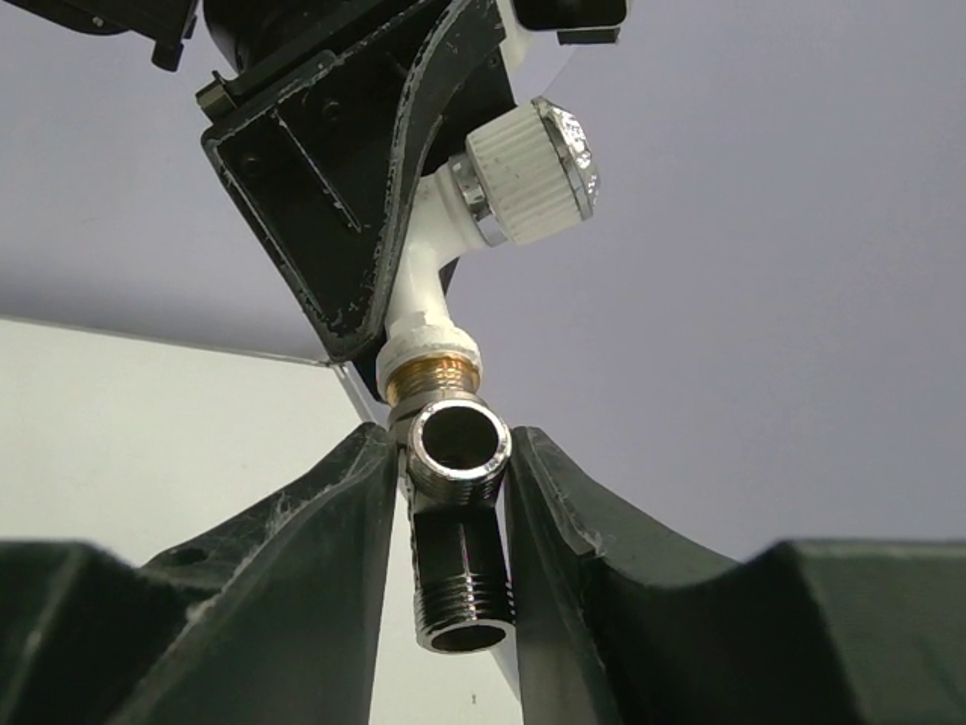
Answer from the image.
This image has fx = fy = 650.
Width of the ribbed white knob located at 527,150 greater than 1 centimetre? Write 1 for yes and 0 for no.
1
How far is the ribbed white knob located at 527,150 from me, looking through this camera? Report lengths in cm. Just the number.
17.9
